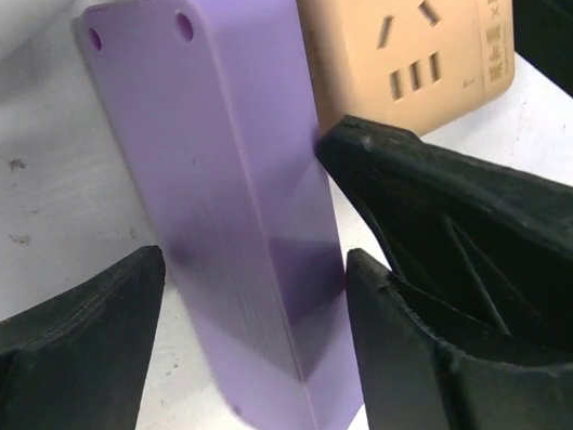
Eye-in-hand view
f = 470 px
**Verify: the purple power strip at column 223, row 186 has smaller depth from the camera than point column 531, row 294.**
no

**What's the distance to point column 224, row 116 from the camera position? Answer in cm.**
roughly 10.2 centimetres

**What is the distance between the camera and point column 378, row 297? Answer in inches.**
roughly 4.1 inches

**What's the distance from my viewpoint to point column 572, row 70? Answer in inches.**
roughly 6.3 inches

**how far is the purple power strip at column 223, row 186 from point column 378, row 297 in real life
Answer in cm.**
roughly 4.5 centimetres

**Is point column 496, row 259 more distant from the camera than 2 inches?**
yes

